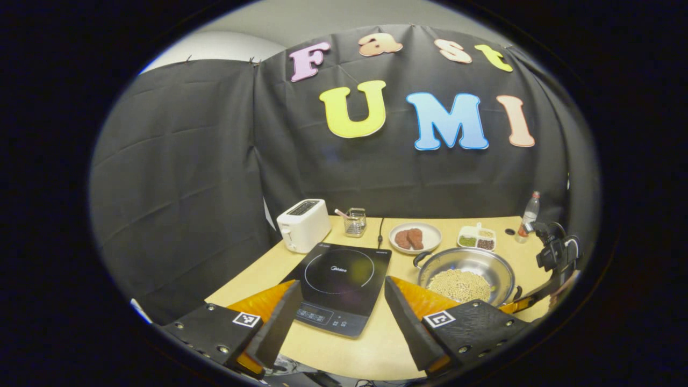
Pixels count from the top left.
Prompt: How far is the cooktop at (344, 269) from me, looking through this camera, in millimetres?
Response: Roughly 485 mm

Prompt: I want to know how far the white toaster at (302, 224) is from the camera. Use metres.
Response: Roughly 0.635 m

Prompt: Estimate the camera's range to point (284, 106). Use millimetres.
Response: Roughly 912 mm

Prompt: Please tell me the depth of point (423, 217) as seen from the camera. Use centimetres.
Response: Roughly 85.4 cm

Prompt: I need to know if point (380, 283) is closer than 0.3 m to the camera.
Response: No

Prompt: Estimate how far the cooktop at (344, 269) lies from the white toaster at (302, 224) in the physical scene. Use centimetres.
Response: Roughly 25.4 cm

